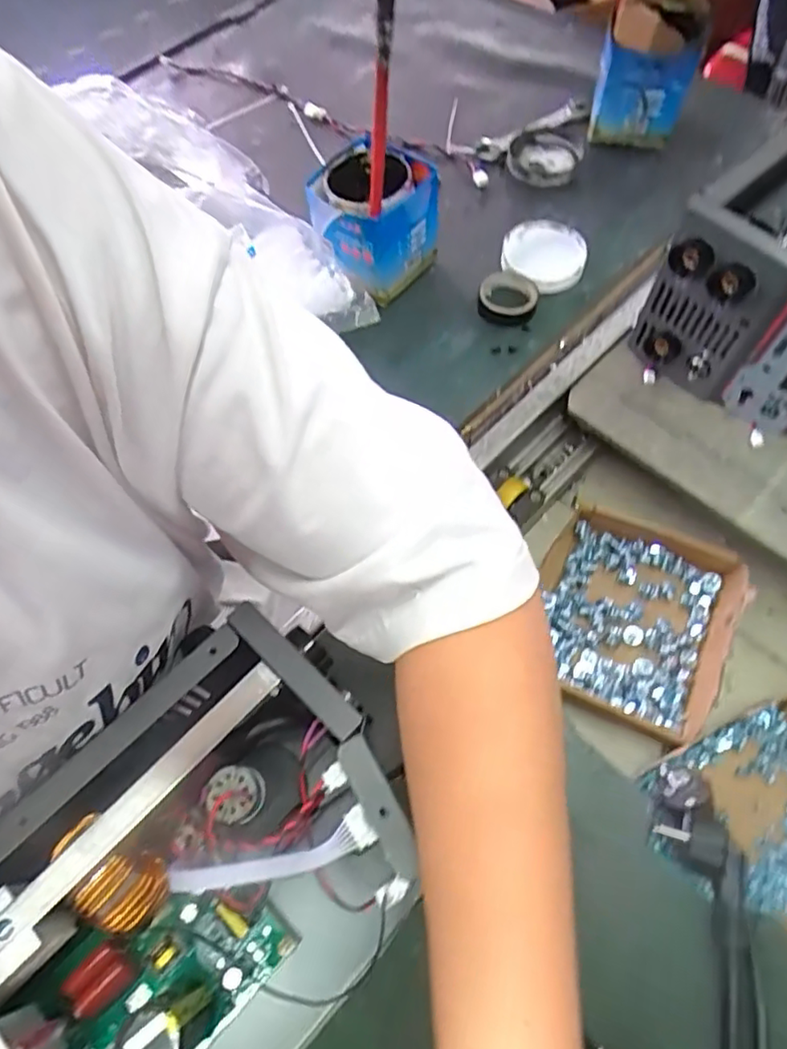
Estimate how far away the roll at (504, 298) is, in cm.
60.3
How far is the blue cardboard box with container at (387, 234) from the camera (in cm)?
59.8
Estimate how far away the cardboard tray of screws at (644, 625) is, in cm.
52.3
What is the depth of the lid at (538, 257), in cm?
62.8
